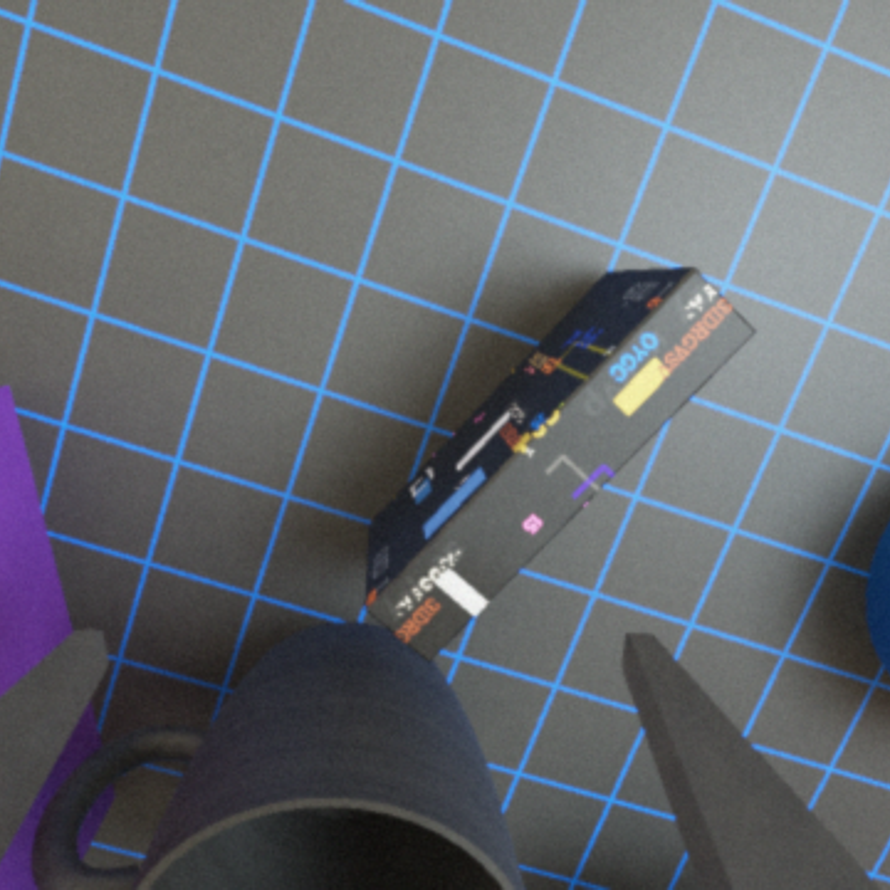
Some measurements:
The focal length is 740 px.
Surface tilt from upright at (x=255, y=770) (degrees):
1°
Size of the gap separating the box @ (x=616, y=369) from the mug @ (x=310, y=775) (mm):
16 millimeters
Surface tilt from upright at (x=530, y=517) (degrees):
90°
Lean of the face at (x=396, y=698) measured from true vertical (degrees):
4°
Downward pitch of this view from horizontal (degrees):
77°
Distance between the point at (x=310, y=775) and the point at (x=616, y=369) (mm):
107 millimeters
